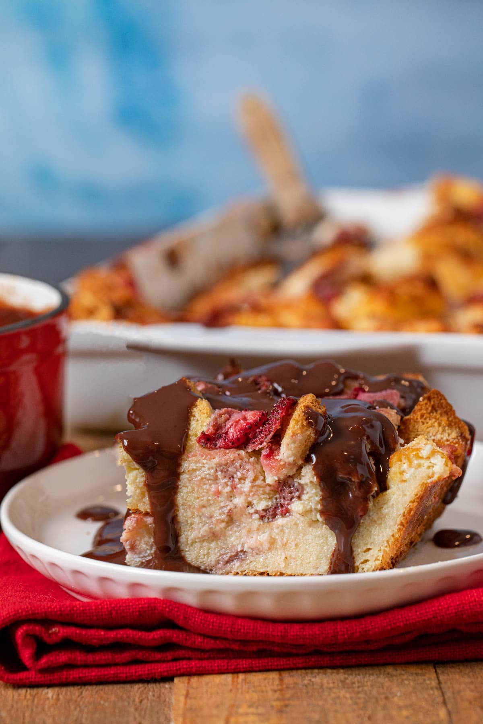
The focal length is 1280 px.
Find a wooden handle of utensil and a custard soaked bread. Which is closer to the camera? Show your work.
Wooden handle of utensil: at (277, 163), depth ~ 78.1 cm
Custard soaked bread: at (288, 471), depth ~ 32.9 cm
Depths: 32.9 < 78.1
Closer: custard soaked bread
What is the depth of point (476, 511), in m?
0.38
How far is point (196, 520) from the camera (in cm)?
33.9
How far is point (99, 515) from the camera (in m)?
0.39
